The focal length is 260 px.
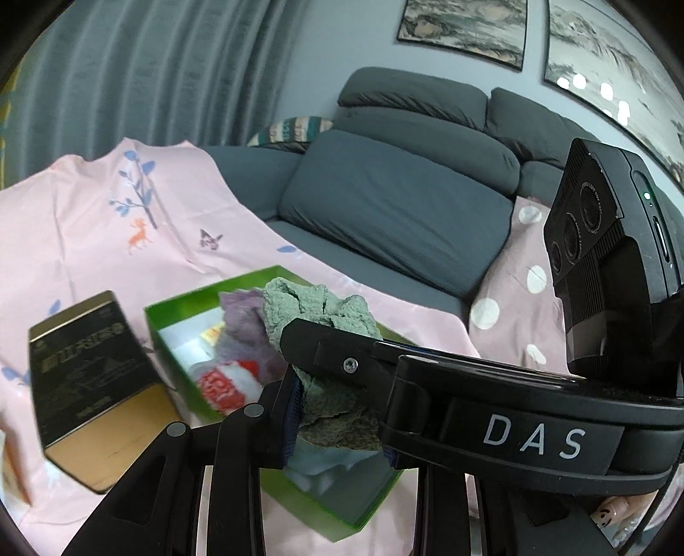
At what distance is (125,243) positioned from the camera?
39.8 centimetres

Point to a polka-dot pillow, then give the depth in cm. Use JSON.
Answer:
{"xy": [522, 282], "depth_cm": 52.2}

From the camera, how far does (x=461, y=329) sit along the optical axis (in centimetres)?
44.4

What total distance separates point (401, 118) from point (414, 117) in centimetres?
4.5

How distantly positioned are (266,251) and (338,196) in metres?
0.288

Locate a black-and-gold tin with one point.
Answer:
(90, 385)

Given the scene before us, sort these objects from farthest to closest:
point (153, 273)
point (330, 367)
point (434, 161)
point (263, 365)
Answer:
point (434, 161)
point (153, 273)
point (263, 365)
point (330, 367)

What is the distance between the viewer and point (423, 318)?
18.67 inches

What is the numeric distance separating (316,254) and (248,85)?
1023 mm

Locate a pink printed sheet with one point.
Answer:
[107,223]

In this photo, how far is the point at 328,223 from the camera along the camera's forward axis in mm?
721

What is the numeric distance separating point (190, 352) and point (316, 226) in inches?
21.76

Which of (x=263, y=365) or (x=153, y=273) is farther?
(x=153, y=273)

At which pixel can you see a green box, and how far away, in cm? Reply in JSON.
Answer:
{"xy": [171, 319], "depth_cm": 25.3}

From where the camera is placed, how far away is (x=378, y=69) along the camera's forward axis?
772mm

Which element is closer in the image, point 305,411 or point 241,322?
point 305,411

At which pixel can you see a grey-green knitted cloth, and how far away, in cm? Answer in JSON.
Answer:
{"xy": [325, 312], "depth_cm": 12.9}

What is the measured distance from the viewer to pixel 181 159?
526 mm

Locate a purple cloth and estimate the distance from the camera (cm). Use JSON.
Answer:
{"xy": [244, 308], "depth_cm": 21.5}

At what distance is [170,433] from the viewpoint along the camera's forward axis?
2.42 inches

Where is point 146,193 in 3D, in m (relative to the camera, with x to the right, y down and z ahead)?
(-0.417, -0.216, 0.429)

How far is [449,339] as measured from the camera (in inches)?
16.83

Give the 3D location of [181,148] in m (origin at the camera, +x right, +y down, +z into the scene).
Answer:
(-0.447, -0.409, 0.566)
